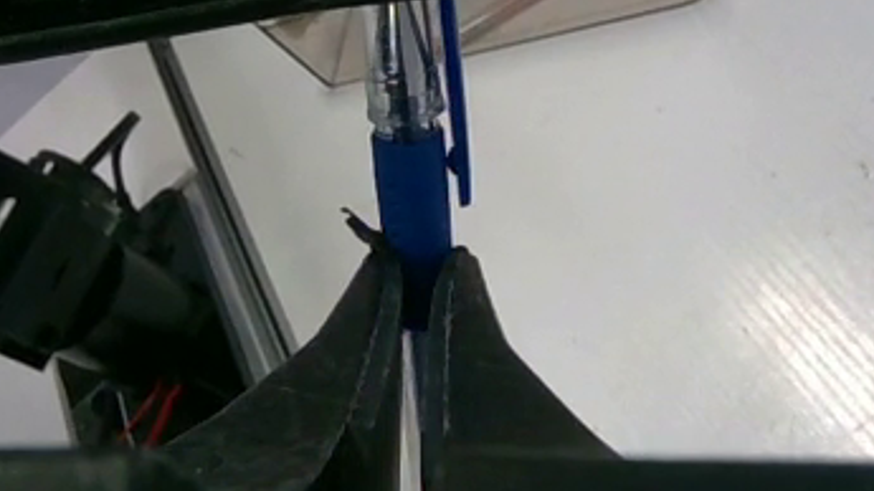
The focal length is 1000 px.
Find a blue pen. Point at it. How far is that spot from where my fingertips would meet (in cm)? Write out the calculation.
Where the fingertips would meet: at (423, 277), depth ≈ 14.9 cm
Blue pen: at (416, 168), depth ≈ 13.5 cm
Ahead = object depth − fingertip depth = 13.5 − 14.9 = -1.4 cm
Right of the fingertips ≈ 0.0 cm
Down from the fingertips ≈ -1.7 cm
Total distance = √(ahead² + right² + down²) = √((-1.4)² + 0.0² + (-1.7)²) = 2.2 cm
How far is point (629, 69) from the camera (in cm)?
45.6
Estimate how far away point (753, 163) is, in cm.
39.6
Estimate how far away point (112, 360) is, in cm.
47.6
